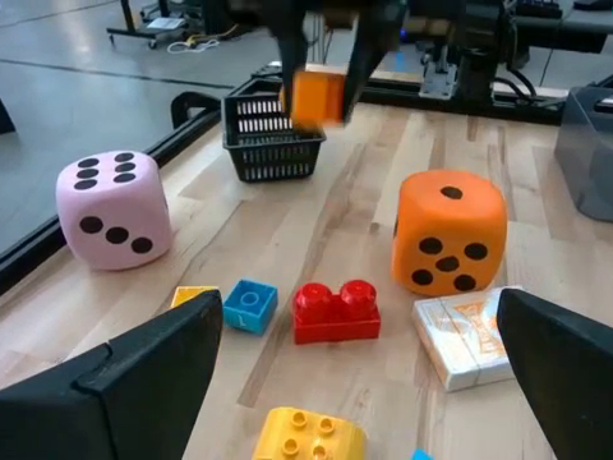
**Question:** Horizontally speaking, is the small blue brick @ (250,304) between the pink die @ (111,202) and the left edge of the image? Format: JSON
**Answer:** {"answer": "no"}

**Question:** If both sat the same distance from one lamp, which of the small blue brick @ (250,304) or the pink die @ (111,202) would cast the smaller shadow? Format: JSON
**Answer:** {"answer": "the small blue brick"}

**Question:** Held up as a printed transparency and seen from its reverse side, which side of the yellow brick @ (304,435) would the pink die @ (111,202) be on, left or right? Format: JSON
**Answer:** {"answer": "right"}

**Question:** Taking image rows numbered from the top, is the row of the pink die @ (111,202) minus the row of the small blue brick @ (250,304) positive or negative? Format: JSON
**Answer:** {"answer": "negative"}

